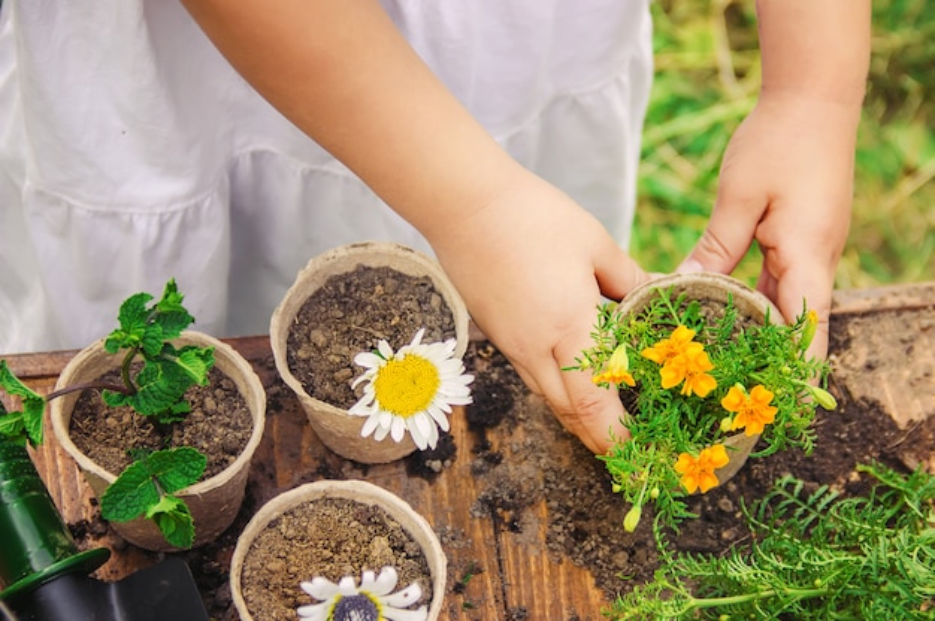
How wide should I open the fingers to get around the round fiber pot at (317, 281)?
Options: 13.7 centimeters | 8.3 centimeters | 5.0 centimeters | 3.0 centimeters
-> 8.3 centimeters
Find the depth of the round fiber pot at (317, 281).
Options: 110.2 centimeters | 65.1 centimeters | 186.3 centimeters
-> 65.1 centimeters
